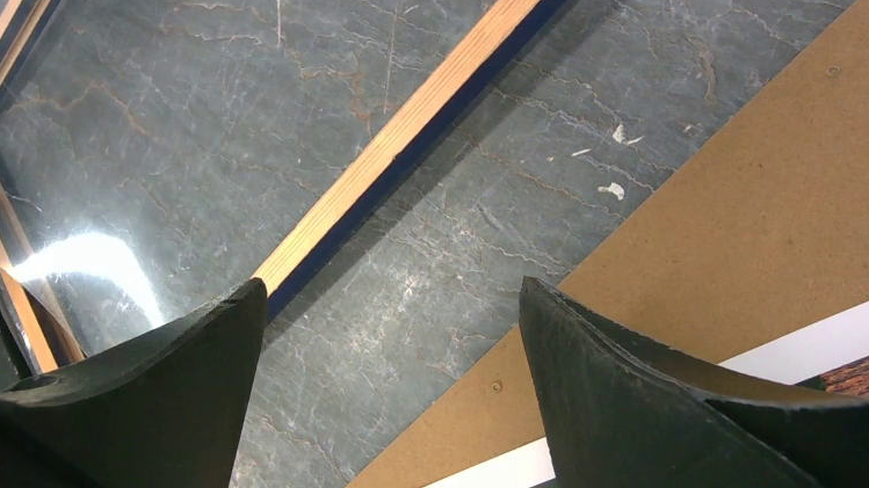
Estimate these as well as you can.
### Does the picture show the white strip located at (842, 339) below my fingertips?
Yep

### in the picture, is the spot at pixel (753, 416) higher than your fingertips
Nope

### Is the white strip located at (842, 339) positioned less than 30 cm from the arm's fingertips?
Yep

